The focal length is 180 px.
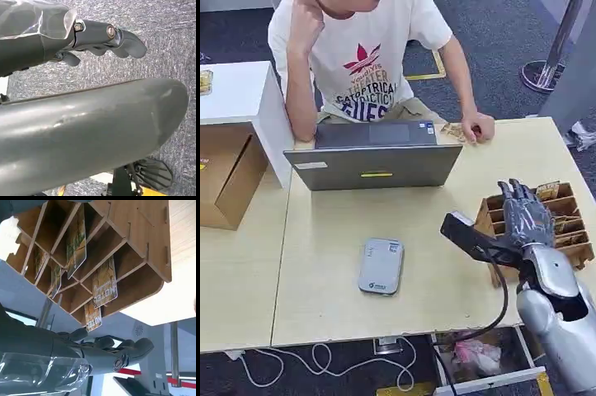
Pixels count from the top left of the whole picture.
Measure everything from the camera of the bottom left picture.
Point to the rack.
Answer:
(128, 245)

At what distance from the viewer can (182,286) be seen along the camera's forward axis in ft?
1.282

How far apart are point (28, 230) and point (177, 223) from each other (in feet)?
0.664

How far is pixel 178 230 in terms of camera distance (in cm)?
25.8

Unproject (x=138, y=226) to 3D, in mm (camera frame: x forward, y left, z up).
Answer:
(167, -39, 69)

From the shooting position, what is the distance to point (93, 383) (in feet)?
11.833

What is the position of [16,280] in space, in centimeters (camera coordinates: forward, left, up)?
(210.5, 93.8, 20.5)

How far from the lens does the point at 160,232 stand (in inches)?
7.21

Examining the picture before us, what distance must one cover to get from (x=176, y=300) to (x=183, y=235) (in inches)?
8.91

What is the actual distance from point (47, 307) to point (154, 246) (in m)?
1.346

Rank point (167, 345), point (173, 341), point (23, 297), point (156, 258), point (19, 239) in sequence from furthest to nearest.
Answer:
point (167, 345), point (23, 297), point (173, 341), point (19, 239), point (156, 258)

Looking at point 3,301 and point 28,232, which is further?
point 3,301

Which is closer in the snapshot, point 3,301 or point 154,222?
point 154,222

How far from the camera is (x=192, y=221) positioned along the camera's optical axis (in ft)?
0.788

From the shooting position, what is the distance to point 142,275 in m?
0.197

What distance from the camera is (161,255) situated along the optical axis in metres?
0.169

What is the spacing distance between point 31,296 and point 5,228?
2.239 m

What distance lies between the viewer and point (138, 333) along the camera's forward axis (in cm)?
148.0
